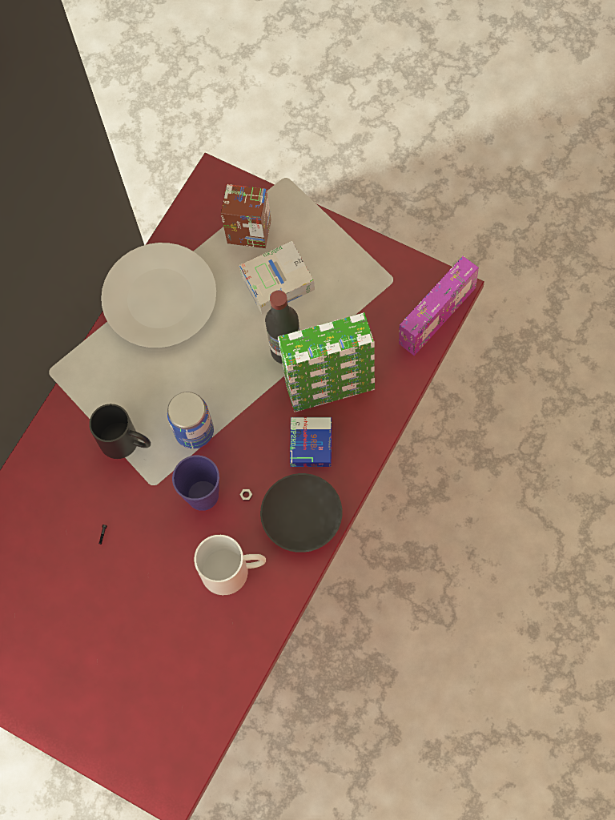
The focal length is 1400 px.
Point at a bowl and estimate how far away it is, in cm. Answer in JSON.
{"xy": [301, 512], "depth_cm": 252.0}
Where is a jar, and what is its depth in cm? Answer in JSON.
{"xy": [190, 420], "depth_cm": 247.4}
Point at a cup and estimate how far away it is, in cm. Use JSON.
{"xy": [197, 481], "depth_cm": 254.8}
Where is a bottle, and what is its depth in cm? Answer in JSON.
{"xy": [279, 322], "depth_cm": 247.2}
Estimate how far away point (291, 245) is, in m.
2.67
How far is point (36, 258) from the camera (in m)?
2.96
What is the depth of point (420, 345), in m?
2.60
